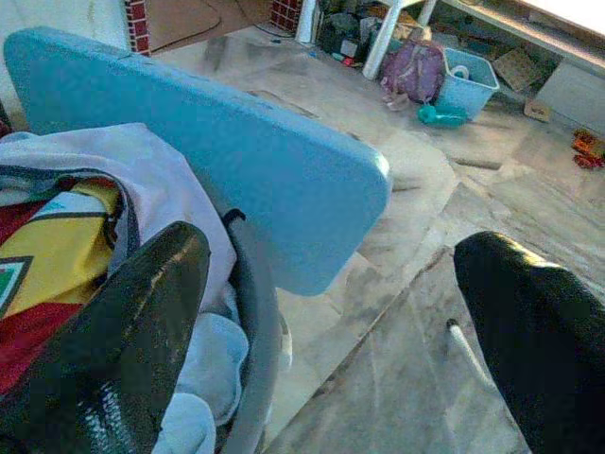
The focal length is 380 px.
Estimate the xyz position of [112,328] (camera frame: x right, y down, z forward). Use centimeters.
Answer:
(-3.1, 1.7, 6.1)

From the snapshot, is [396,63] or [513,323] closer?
[513,323]

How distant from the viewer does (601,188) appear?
153.0cm

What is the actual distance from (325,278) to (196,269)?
0.291m

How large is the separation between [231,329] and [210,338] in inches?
0.58

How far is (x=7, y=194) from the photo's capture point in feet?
0.650

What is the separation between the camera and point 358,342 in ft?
2.967

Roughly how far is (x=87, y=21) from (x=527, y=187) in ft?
5.102

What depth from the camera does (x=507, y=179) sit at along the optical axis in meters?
1.437

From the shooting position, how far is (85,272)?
0.637 ft

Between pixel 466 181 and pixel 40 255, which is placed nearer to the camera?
pixel 40 255

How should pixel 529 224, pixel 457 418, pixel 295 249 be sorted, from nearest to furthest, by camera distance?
pixel 295 249 < pixel 457 418 < pixel 529 224

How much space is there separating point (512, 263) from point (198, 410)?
18.6cm

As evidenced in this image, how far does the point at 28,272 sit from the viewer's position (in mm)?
178

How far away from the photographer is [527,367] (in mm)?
72

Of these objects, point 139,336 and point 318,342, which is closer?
point 139,336

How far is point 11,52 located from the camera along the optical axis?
0.341 m

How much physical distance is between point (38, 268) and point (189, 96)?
191 millimetres

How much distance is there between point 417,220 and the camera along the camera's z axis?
119.0cm

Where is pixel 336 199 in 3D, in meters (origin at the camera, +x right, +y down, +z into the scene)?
(0.027, -0.021, 0.325)

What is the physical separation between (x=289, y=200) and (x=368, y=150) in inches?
3.20

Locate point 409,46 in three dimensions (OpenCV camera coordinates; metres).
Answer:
(0.449, -0.753, 1.607)

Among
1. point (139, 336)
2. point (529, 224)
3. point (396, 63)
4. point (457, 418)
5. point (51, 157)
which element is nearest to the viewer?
point (139, 336)
